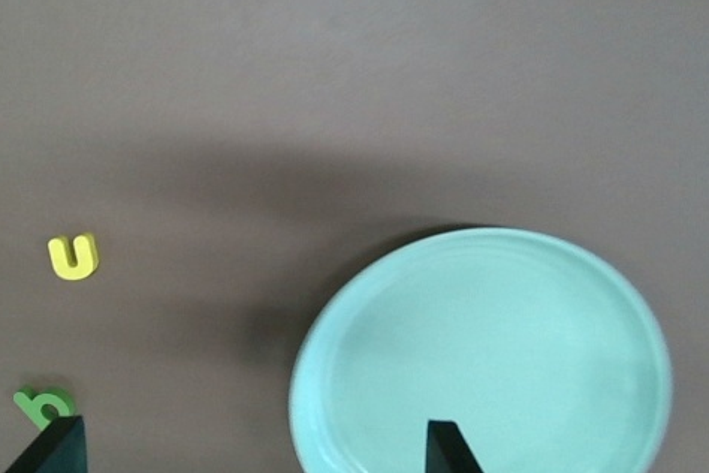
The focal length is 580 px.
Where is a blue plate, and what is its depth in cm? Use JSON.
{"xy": [500, 333], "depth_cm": 31.9}
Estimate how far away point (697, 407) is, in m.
0.329
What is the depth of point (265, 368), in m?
0.335
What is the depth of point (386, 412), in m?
0.331
